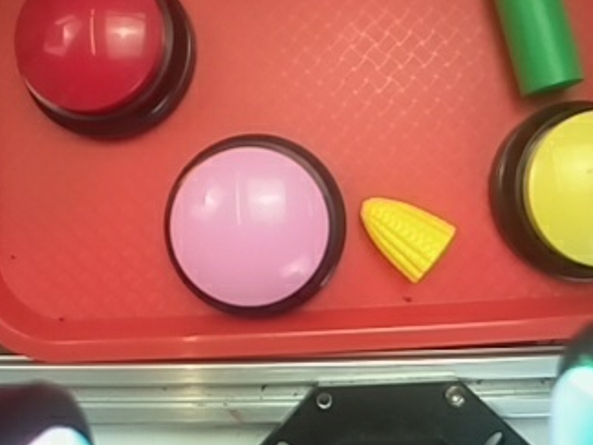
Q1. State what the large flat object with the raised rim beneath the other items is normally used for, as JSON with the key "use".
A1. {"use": "holding or carrying items"}

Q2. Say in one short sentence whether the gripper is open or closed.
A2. The gripper is open.

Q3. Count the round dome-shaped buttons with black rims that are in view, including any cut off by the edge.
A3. Three buttons

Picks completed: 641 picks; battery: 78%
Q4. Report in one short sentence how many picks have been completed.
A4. 641 picks have been completed.

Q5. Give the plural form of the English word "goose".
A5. Geese

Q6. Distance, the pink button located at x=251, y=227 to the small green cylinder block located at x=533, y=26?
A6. Around 15.8 centimetres, point to point.

